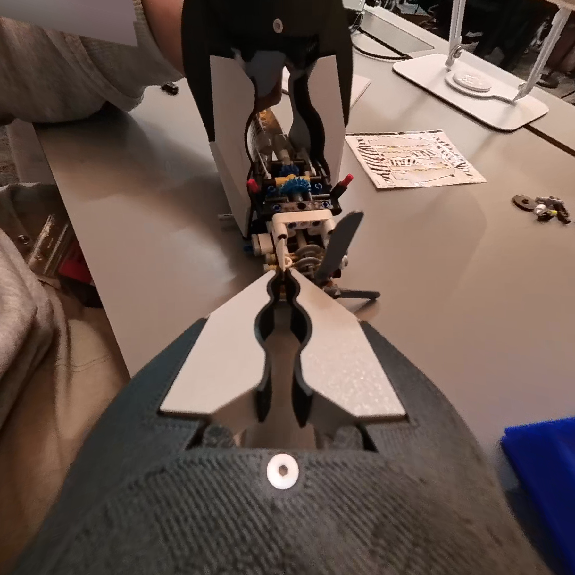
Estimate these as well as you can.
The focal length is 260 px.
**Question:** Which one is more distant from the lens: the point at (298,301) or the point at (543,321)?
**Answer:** the point at (543,321)

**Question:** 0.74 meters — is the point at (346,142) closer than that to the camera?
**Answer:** yes

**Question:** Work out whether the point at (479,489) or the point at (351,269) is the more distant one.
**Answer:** the point at (351,269)

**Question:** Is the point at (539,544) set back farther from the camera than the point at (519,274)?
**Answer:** no

